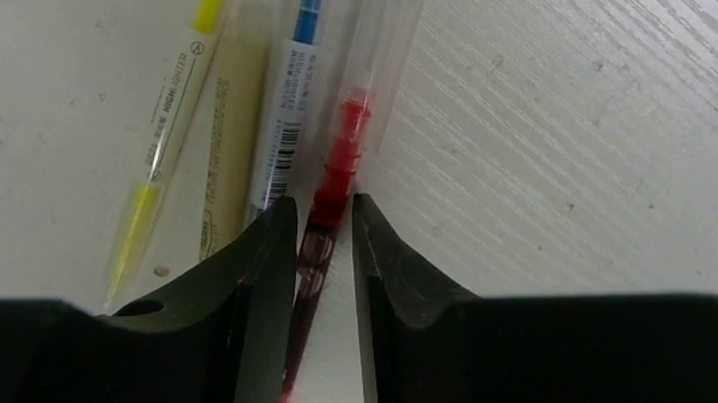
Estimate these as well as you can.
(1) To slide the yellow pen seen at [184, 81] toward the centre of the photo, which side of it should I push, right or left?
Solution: left
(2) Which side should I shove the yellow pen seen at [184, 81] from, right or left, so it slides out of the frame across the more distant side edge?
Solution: left
